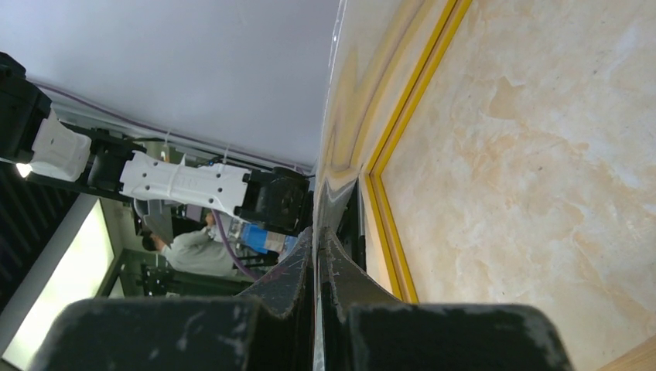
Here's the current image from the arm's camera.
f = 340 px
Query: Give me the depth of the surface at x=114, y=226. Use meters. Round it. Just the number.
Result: 4.18
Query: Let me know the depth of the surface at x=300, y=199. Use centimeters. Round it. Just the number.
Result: 46
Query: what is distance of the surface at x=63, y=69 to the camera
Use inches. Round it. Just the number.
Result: 27
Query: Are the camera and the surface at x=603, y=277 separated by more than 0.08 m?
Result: Yes.
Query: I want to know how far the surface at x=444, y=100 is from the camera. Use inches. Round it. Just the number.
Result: 13
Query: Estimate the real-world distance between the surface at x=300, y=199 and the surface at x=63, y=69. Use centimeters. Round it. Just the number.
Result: 60
